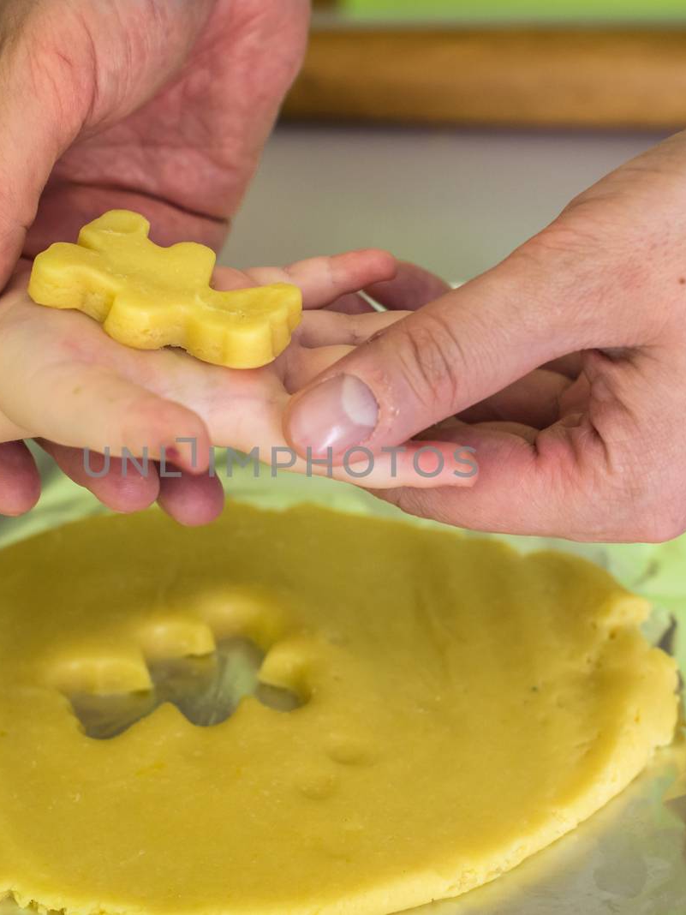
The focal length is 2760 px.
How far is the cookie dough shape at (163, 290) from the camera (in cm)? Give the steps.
Opposite edges: (52, 244), (284, 349)
Actual size ≈ 5.2 cm
Size in pixels = √((284 - 52)² + (349 - 244)²) = 255 px
Depth = focal length · actual size / size in pixels = 2760 · 5.2 / 255 = 56.3 cm
